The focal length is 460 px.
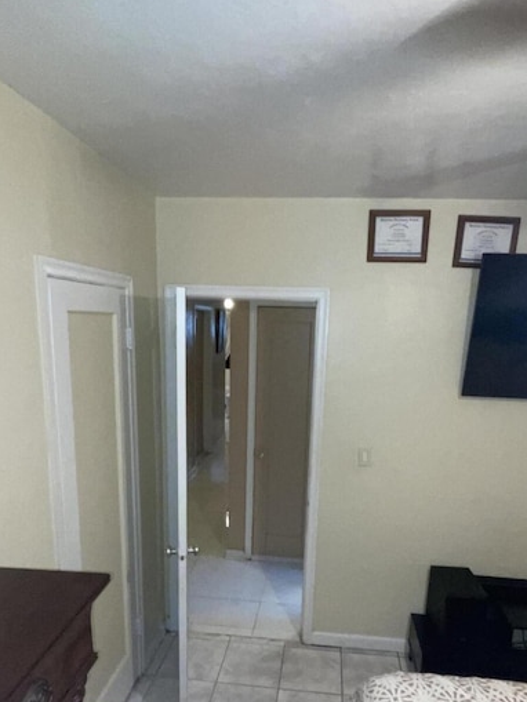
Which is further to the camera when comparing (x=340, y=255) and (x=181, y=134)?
(x=340, y=255)

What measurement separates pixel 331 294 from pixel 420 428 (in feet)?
2.74

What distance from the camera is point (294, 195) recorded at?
2372 mm

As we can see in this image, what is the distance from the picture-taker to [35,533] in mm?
1453

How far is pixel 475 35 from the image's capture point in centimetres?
106

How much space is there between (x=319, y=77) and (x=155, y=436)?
6.17 ft

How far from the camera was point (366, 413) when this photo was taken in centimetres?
240

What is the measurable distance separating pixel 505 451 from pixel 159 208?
218 centimetres

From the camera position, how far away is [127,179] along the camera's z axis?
2.18 meters

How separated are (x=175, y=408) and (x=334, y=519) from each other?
45.4 inches

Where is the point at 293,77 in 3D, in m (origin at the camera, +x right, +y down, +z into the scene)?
(0.08, -0.66, 1.27)

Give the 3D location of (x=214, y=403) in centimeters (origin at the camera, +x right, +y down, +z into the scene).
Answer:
(-70, 83, 676)

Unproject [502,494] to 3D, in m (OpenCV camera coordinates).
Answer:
(1.27, 0.77, 2.30)

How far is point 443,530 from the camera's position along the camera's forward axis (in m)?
2.35

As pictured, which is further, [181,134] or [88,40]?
[181,134]

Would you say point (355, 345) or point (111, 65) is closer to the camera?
point (111, 65)

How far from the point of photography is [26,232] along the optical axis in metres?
1.48

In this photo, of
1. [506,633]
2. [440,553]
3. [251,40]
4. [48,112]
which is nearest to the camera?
[251,40]

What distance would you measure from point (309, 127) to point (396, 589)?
7.47ft

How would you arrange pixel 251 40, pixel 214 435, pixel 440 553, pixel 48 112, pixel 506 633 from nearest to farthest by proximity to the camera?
pixel 251 40 < pixel 48 112 < pixel 506 633 < pixel 440 553 < pixel 214 435

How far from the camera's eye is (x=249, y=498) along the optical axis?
141 inches

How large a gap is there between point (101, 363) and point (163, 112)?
953 millimetres

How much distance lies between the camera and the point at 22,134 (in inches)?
58.2
